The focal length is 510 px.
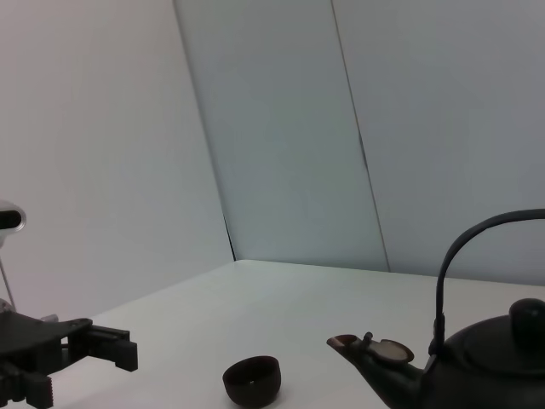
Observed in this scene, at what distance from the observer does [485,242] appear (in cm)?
63.5

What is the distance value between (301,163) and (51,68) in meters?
0.43

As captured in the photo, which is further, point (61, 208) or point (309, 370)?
point (61, 208)

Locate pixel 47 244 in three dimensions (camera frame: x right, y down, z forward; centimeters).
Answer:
(-37.0, 6.2, 83.5)

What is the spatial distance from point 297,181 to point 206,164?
24.1 centimetres

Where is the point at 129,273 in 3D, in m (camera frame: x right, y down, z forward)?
(-0.263, 0.121, 0.919)

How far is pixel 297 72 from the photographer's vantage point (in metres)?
0.79

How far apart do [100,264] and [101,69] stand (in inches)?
13.18

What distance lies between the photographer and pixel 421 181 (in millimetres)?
678

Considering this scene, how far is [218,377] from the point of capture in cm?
52.6

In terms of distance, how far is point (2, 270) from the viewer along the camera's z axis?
797 mm

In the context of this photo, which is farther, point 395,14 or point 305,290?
point 305,290

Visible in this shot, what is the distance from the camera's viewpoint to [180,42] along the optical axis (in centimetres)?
98.7

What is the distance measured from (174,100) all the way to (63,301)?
40.9 centimetres

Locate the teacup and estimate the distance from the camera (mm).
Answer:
(252, 379), 469 mm

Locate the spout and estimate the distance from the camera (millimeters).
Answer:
[366,348], 305 millimeters

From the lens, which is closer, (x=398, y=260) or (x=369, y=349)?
(x=369, y=349)

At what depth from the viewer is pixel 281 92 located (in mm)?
828

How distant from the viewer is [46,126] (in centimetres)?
83.5
